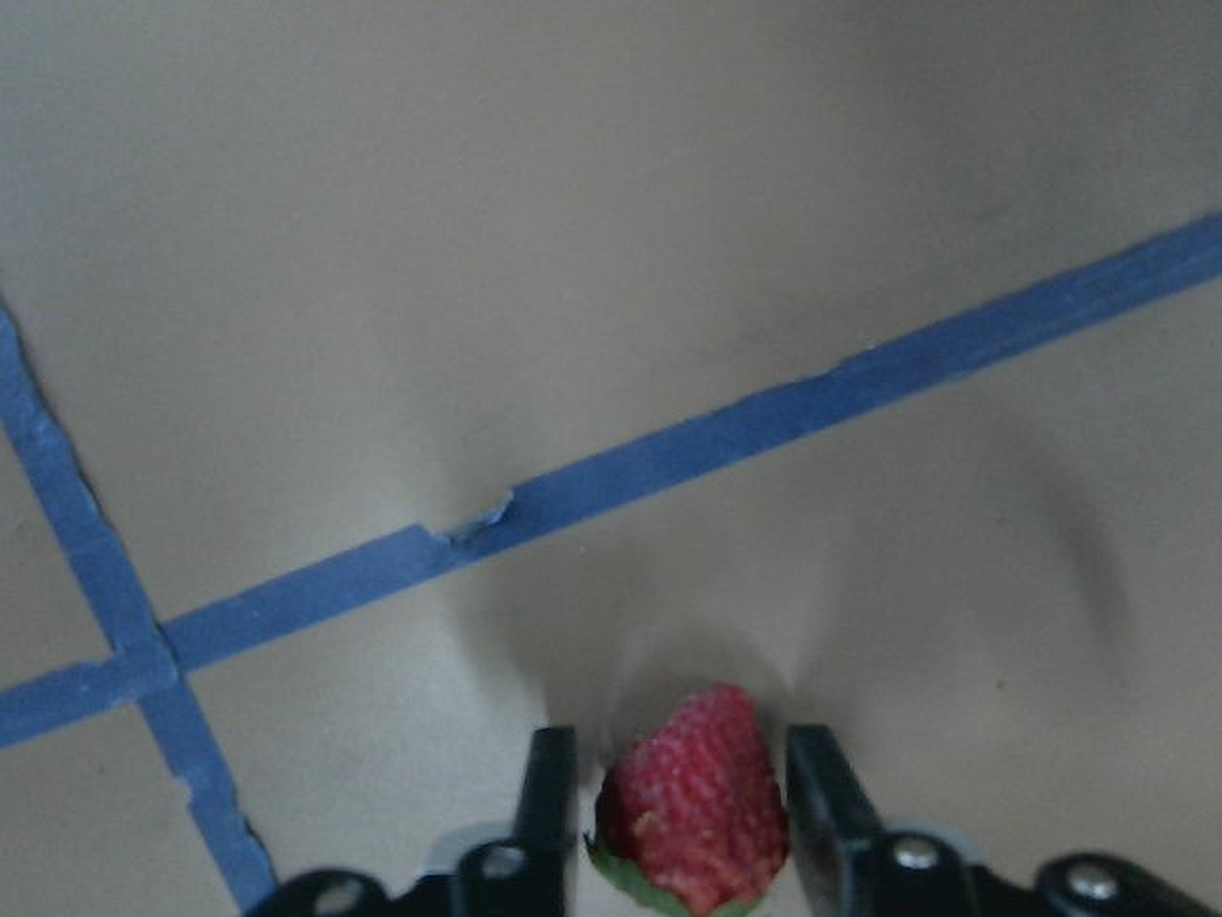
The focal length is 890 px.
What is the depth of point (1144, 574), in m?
0.155
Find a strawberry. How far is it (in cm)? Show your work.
Pixel: (690, 810)
Edge pixels: (596, 838), (775, 784)
Apparent size = sqrt((775 - 596)^2 + (838 - 784)^2) = 187 px
Physical size ≈ 3.0 cm
Distance = focal length * physical size / apparent size = 890 * 3.0 / 187 = 14.3 cm
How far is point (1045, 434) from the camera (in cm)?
15.1
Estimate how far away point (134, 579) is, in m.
0.153
